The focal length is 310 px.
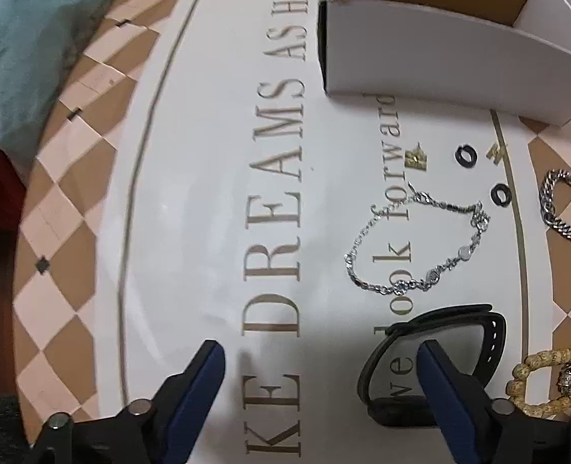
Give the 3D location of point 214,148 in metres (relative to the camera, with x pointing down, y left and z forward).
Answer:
(-0.049, 0.042, 0.173)

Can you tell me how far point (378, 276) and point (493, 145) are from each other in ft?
0.364

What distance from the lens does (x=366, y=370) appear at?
13.1cm

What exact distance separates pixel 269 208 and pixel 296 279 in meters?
0.039

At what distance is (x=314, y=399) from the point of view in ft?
0.434

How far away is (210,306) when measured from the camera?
0.150 m

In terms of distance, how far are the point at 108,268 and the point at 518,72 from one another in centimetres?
25.9

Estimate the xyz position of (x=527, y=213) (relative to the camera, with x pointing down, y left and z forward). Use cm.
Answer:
(-1.5, -14.0, 14.1)

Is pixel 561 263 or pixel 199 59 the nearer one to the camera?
pixel 561 263

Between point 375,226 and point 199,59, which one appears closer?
point 375,226

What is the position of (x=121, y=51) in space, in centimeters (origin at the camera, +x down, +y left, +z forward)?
(-16.2, 15.0, 21.5)

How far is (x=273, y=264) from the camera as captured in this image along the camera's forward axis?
15.1 centimetres

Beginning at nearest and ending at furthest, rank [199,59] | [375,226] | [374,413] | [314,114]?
[374,413] → [375,226] → [314,114] → [199,59]

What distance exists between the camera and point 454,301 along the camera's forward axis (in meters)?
0.135

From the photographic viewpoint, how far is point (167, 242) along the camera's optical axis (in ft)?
0.529

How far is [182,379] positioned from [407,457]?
4.67 inches

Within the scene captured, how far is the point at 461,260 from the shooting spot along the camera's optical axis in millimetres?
140

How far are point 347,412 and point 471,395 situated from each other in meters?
0.074

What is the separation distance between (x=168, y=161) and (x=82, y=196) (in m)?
0.070

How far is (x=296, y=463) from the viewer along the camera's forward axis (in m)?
0.124

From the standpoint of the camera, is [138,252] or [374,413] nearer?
[374,413]

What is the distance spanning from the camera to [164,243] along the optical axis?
0.161m

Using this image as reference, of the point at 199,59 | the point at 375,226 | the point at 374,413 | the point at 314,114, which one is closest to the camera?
the point at 374,413
